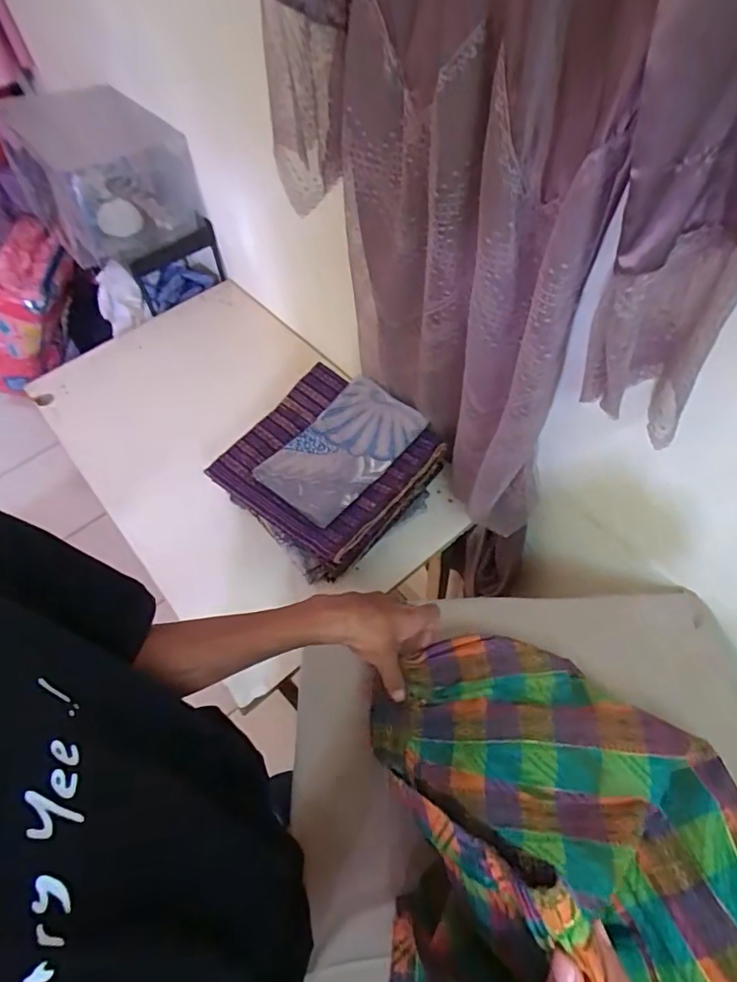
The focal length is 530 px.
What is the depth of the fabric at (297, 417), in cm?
81.2
